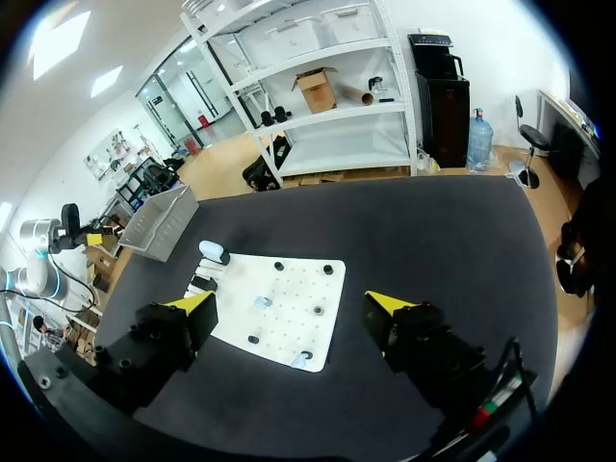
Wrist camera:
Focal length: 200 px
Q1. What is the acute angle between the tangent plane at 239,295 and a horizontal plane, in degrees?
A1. 0°

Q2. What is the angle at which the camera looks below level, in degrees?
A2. 47°

